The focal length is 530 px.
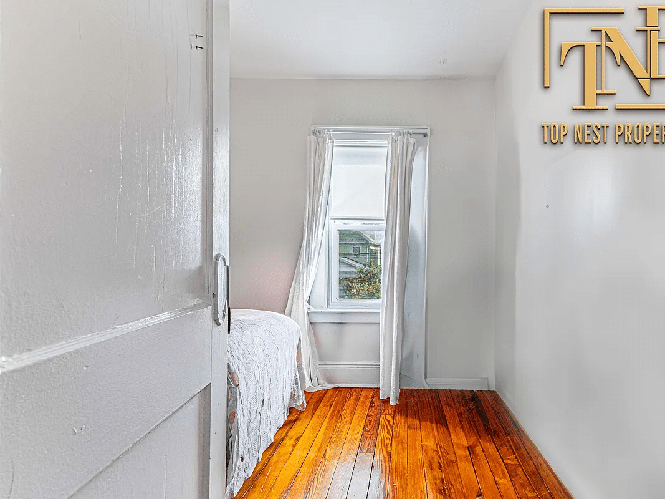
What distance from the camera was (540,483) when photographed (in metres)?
2.35

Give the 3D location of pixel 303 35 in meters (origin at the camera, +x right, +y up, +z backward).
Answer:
(-0.18, 1.34, -3.31)

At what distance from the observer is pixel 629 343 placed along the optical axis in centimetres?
171

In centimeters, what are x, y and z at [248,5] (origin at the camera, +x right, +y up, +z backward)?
(-46, 135, -293)

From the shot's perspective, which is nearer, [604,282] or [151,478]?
[151,478]

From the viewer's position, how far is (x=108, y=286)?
665mm

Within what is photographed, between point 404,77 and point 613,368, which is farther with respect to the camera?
point 404,77

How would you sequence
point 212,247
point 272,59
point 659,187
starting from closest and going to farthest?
point 212,247, point 659,187, point 272,59

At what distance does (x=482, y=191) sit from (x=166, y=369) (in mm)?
3506

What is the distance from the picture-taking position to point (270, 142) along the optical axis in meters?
4.07

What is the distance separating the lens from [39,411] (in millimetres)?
526

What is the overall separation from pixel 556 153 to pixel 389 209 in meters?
1.54

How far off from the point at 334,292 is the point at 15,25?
3.78m

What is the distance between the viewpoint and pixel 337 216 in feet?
13.9

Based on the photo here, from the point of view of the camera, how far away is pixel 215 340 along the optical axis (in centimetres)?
107

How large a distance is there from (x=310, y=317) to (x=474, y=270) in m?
1.31

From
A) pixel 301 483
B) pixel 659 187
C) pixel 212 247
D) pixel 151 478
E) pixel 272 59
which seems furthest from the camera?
pixel 272 59

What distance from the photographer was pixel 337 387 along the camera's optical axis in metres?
4.06

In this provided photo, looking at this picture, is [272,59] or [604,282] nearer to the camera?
[604,282]

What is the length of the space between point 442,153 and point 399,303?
3.92 ft

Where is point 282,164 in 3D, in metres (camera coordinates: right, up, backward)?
(-0.39, 0.66, -4.07)

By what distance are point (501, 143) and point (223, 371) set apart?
3133 mm

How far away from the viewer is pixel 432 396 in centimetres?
381
